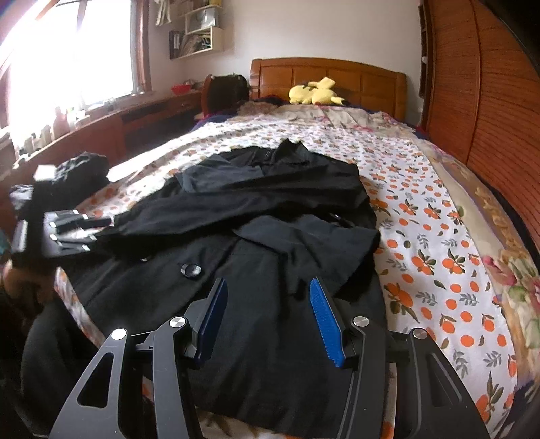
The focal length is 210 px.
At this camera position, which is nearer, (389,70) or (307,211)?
(307,211)

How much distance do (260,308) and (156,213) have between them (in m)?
0.253

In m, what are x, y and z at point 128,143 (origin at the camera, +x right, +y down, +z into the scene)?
(-1.010, -0.614, 1.130)

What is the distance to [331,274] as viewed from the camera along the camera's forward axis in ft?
0.668

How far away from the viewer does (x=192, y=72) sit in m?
1.790

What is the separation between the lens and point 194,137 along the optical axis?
0.945 meters

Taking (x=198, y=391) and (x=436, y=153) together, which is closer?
(x=198, y=391)

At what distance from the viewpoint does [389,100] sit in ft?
4.476

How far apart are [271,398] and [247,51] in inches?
95.62

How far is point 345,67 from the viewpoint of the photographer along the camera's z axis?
1.353m

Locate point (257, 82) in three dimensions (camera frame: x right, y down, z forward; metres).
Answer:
(-0.129, -1.441, 1.657)

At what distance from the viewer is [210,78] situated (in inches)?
42.48

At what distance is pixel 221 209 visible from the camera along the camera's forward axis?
12.77 inches

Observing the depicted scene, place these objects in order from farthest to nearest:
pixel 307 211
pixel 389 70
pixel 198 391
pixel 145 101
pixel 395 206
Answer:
pixel 145 101 → pixel 389 70 → pixel 395 206 → pixel 307 211 → pixel 198 391

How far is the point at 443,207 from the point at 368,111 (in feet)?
4.575

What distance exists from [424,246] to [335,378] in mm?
286

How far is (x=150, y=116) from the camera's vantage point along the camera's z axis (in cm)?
123.3

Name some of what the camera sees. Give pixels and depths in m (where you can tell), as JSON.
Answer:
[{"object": "yellow plush toy", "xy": [313, 93], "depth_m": 1.433}, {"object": "desk", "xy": [101, 128]}, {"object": "wooden wardrobe", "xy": [489, 101]}, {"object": "wooden headboard", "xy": [330, 78], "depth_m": 1.444}, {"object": "orange-fruit print sheet", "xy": [438, 216], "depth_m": 0.347}]
